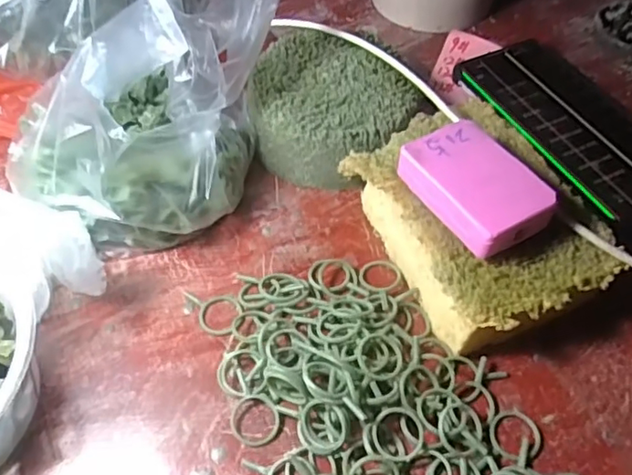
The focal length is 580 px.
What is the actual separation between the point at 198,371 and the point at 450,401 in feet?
0.396

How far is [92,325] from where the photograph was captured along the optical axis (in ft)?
0.978

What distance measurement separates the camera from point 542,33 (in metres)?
0.446

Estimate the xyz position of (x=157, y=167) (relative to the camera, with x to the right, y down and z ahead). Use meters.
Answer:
(-0.086, -0.038, 0.315)

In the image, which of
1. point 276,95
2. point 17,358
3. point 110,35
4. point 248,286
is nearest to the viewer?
point 17,358

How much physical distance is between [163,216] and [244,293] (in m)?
0.062

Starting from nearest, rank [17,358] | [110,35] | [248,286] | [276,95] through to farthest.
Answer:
[17,358] < [110,35] < [248,286] < [276,95]

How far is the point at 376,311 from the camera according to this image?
293 mm

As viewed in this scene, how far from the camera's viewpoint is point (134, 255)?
1.062ft

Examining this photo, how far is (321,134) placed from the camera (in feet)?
1.075

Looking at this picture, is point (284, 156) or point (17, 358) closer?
point (17, 358)

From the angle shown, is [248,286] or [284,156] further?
[284,156]

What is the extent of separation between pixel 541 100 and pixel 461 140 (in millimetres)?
126

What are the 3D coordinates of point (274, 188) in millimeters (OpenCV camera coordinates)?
(-25, -30, 354)

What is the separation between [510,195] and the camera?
0.263 meters

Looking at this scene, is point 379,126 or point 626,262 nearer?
point 626,262

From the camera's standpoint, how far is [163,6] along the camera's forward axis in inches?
10.99

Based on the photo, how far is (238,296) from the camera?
0.306m

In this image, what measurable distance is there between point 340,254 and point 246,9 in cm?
13.8

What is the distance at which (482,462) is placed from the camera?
0.253 meters

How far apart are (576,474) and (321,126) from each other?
0.212m

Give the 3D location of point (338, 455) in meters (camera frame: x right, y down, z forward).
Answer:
(0.010, 0.095, 0.253)
